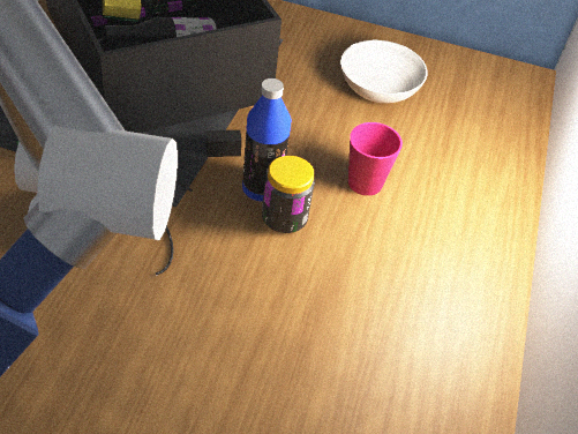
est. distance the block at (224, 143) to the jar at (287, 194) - 19 cm
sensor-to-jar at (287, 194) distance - 108 cm
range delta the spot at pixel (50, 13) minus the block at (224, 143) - 23 cm
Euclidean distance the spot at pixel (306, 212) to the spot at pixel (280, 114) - 15 cm
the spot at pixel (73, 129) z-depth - 60 cm
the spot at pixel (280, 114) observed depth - 107 cm
